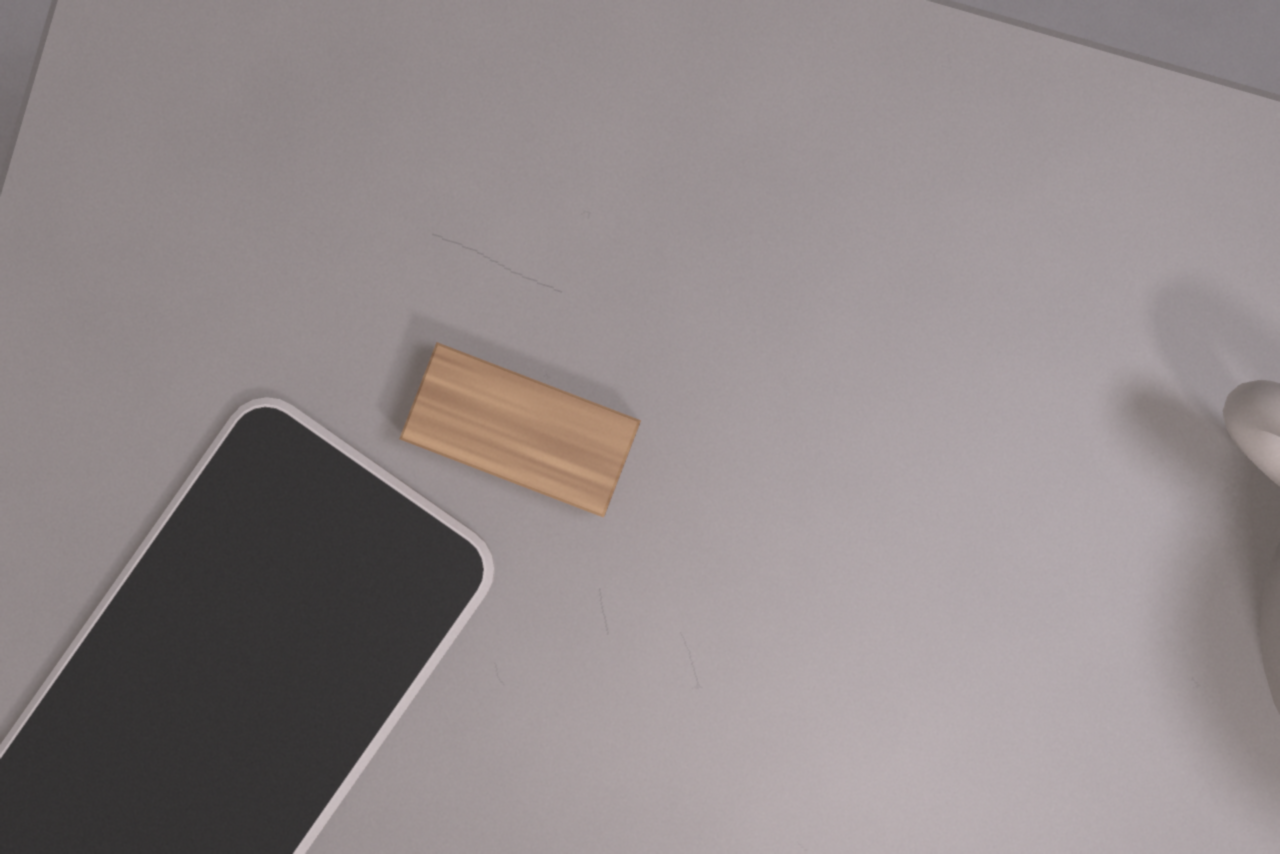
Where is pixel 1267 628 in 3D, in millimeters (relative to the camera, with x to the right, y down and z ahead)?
(137, 44, 466)

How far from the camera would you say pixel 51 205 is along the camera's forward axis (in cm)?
47.3

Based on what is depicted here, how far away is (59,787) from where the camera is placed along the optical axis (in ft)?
1.52

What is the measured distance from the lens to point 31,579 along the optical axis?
1.547ft

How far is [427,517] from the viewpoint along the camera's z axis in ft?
1.52

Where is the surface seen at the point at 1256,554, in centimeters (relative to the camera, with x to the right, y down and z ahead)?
(13.7, 2.8, 47.2)

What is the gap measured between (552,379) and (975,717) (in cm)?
12.0

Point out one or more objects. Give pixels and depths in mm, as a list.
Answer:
- block (520, 429): 452 mm

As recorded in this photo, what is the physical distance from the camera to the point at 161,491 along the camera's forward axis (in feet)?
1.55

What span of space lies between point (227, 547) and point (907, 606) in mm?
150

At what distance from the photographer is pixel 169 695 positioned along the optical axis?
463 mm

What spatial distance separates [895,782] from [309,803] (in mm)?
129

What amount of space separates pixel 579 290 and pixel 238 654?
0.358 ft

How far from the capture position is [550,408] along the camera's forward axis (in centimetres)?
45.2

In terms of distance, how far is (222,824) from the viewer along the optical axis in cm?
46.3
